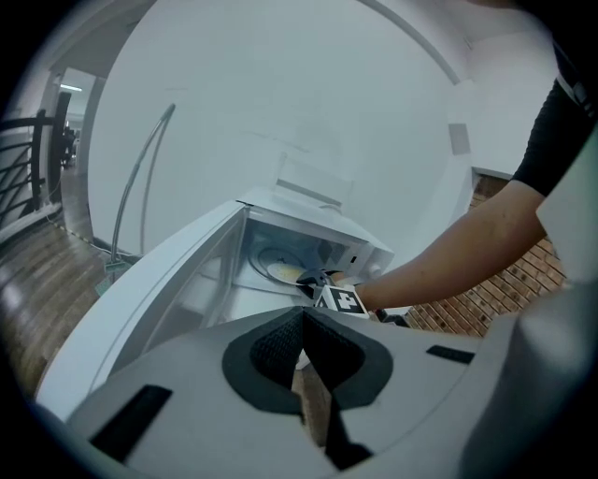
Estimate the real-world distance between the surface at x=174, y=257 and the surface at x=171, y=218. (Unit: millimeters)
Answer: 702
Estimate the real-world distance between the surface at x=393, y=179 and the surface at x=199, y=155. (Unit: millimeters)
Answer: 936
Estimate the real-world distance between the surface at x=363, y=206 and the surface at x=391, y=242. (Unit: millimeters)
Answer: 352
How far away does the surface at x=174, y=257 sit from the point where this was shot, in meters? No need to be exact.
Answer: 0.09
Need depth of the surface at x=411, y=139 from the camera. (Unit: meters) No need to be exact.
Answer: 0.56
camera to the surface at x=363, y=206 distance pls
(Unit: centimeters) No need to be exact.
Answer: 68
